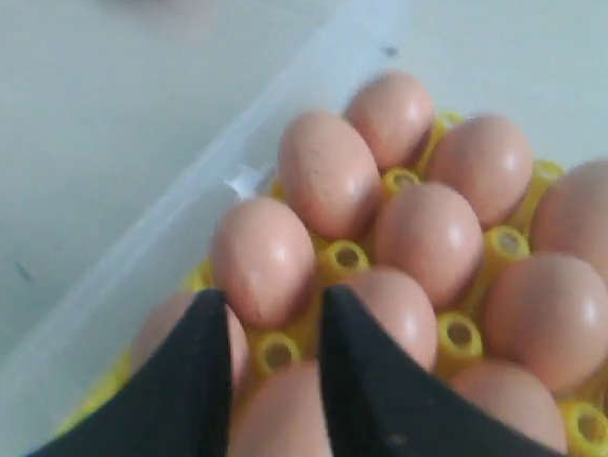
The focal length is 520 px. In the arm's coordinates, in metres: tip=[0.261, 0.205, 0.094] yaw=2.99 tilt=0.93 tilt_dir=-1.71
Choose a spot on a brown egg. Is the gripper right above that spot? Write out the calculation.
Brown egg: pixel (284, 415)
Where the gripper would land: (269, 380)
Offset right in the image ≈ 0.005 m
Offset up in the image ≈ -0.010 m
Image right, in the arm's axes = (cos(yaw), sin(yaw)) = (cos(2.99), sin(2.99)) = (-0.989, 0.151)
Image up, in the arm's axes = (-sin(yaw), cos(yaw)) = (-0.151, -0.989)
Move = offset right × image right + offset up × image up = 0.005 × (-0.989, 0.151) + (-0.010) × (-0.151, -0.989) = (-0.003, 0.011) m
New position = tip + move = (0.261, 0.205) + (-0.003, 0.011) = (0.258, 0.216) m
Distance to move = √((-0.003)² + 0.011²) = 0.011 m
Lined up (within 0.02 m)? 0.011 < 0.02, so yes
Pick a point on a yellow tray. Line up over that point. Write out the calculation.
Yellow tray: pixel (342, 258)
Where the gripper would land: (269, 380)
Offset right in the image ≈ 0.029 m
Offset up in the image ≈ 0.052 m
Image right, in the arm's axes = (cos(yaw), sin(yaw)) = (cos(2.99), sin(2.99)) = (-0.989, 0.151)
Image up, in the arm's axes = (-sin(yaw), cos(yaw)) = (-0.151, -0.989)
Move = offset right × image right + offset up × image up = 0.029 × (-0.989, 0.151) + 0.052 × (-0.151, -0.989) = (-0.037, -0.047) m
New position = tip + move = (0.261, 0.205) + (-0.037, -0.047) = (0.224, 0.158) m
Distance to move = √((-0.037)² + (-0.047)²) = 0.060 m
Lined up to begin with (within 0.02 m)? 0.060 ≥ 0.02, so no
